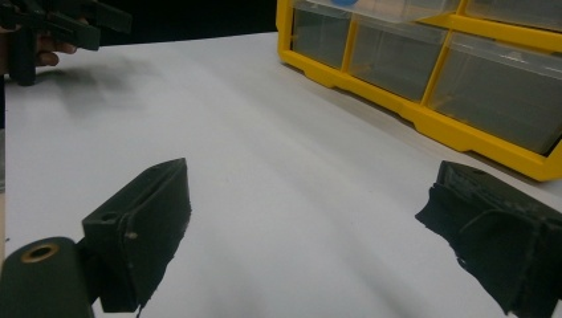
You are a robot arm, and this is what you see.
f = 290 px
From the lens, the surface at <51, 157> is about 9.7 inches away.
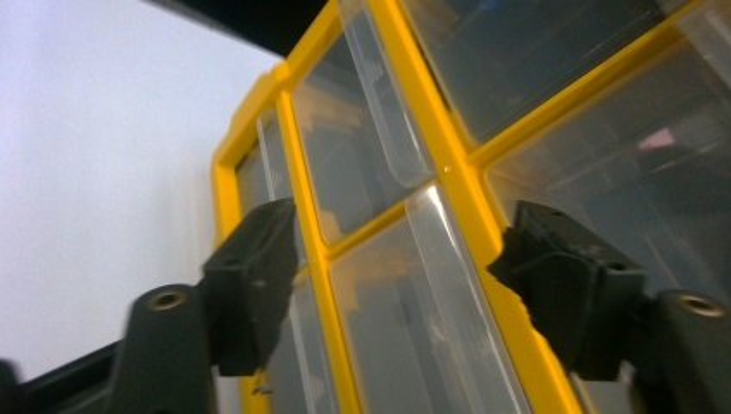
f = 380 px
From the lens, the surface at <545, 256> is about 3.1 inches away.
